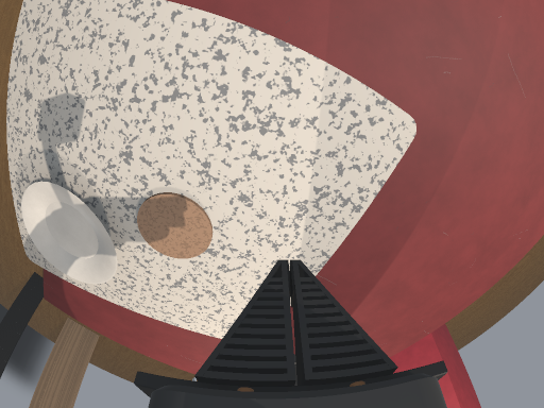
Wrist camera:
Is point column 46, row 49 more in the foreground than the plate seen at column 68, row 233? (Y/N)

Y

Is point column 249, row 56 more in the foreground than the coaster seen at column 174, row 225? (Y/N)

Y

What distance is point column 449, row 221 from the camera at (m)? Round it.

0.27 m, roughly.

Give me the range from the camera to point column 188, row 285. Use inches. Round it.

Somewhere near 12 in.

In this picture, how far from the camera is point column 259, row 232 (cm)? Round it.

It's about 27 cm away.

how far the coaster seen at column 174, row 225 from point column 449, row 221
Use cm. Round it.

Close to 33 cm.

